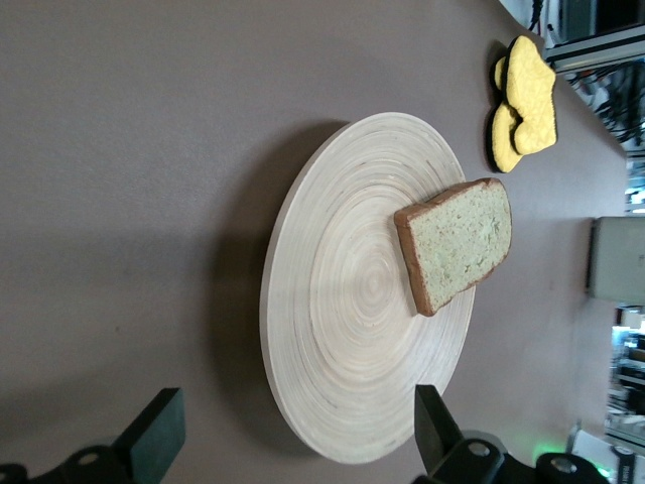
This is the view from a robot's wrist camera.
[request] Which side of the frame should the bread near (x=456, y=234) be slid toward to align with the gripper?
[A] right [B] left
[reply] B
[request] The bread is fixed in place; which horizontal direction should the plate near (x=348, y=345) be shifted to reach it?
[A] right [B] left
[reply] A
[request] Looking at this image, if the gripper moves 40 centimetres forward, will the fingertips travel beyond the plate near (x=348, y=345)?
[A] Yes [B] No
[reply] A
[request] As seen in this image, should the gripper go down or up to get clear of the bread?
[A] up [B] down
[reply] B
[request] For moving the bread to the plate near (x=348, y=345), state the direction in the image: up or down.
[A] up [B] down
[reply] B
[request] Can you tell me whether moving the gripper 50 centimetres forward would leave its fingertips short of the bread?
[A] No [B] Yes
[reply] A
